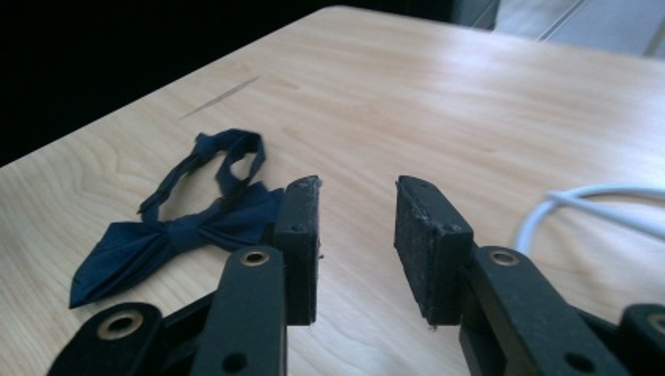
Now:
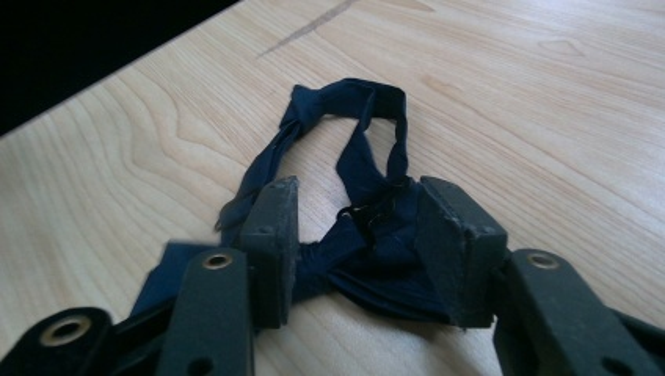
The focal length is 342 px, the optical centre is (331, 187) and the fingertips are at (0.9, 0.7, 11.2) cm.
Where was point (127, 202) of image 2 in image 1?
[77, 213]
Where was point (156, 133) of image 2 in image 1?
[100, 170]
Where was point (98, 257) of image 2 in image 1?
[54, 246]
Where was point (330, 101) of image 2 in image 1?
[221, 142]
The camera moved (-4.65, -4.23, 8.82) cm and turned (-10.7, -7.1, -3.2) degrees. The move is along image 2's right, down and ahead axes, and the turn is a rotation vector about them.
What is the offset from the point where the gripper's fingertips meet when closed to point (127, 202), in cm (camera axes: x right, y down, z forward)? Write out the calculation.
Match in image 1: (77, 213)
Lens distortion: small
Corrected for the turn = (77, 213) rotated by (10.7, 7.1, 3.2) degrees = (137, 137)
Shift in y = 137 - 202 = -65 px
Pixels from centre = 137 - 187 = -50 px
Depth = (focal length × move down - pixels from centre × move ahead) / shift = (342 × (-4.23) - (-50) × 8.82) / (-65) = (-1446.66 - (-441)) / (-65) = -1005.66 / (-65) = 15.5 cm
Right of the camera = (x - centre x) × depth / focal length = (127 - 331) × 15.5 / 342 = -9.2 cm
Down from the camera = (y - centre y) × depth / focal length = (202 - 187) × 15.5 / 342 = 0.7 cm
Offset = (right, down, depth) - fingertips = (-9.2, 0.7, 15.5) - (0.9, 0.7, 11.2) = (-10.1, 0.0, 4.3) cm
Is that point where the fingertips would close? no
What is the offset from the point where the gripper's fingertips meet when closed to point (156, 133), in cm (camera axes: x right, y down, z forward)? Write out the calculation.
Match in image 1: (100, 170)
Lens distortion: small
Corrected for the turn = (100, 170) rotated by (10.7, 7.1, 3.2) degrees = (155, 97)
Shift in y = 97 - 133 = -36 px
Pixels from centre = 97 - 187 = -90 px
Depth = (focal length × move down - pixels from centre × move ahead) / shift = (342 × (-4.23) - (-90) × 8.82) / (-36) = (-1446.66 - (-793.8)) / (-36) = -652.86 / (-36) = 18.1 cm
Right of the camera = (x - centre x) × depth / focal length = (156 - 331) × 18.1 / 342 = -9.3 cm
Down from the camera = (y - centre y) × depth / focal length = (133 - 187) × 18.1 / 342 = -2.9 cm
Offset = (right, down, depth) - fingertips = (-9.3, -2.9, 18.1) - (0.9, 0.7, 11.2) = (-10.2, -3.6, 6.9) cm
Is that point where the fingertips would close? no
